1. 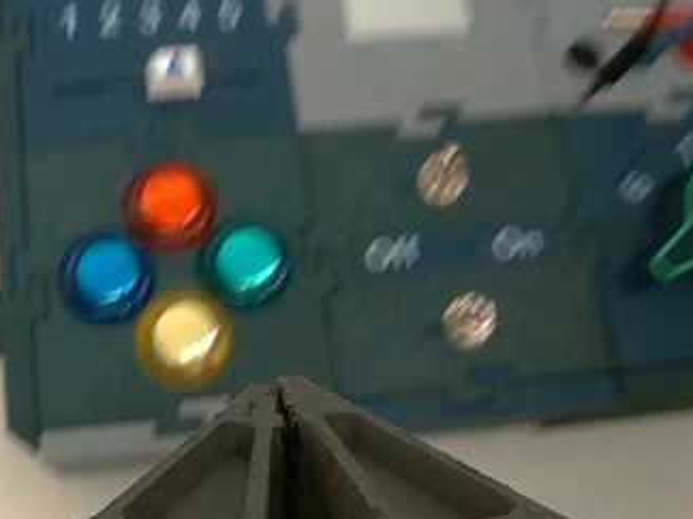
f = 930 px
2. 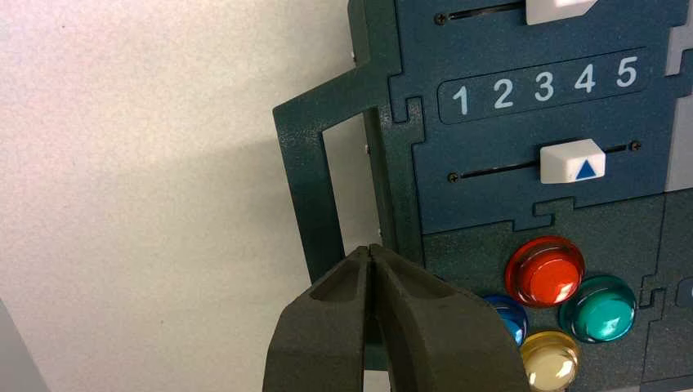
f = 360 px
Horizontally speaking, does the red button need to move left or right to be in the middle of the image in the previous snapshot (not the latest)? Right.
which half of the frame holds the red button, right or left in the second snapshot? Right.
